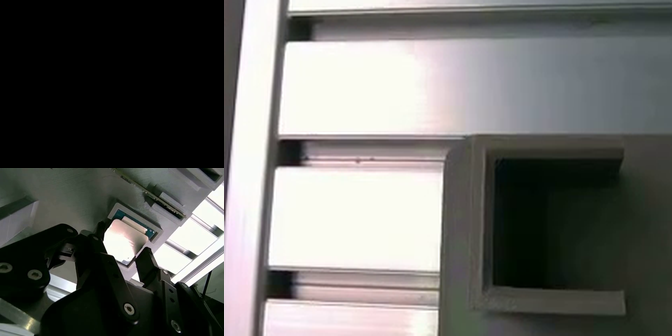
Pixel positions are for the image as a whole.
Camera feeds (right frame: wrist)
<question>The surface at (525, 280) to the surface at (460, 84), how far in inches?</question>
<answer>2.4 inches</answer>
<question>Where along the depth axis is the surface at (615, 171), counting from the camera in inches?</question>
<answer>6.2 inches</answer>
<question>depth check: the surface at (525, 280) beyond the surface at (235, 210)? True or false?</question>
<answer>false</answer>
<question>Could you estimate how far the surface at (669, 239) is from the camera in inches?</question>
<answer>6.5 inches</answer>
